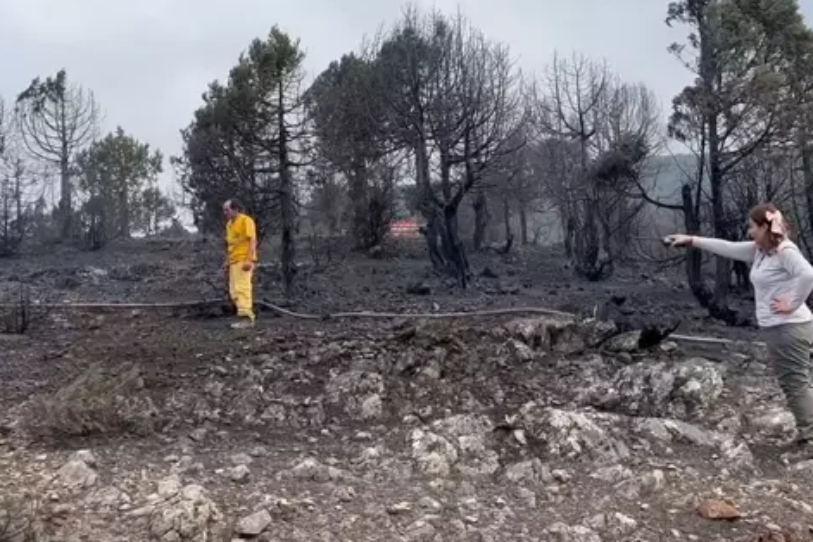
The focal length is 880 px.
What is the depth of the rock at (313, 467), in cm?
546.1
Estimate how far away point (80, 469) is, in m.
5.305
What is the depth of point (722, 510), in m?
4.973
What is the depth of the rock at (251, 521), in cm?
479.3
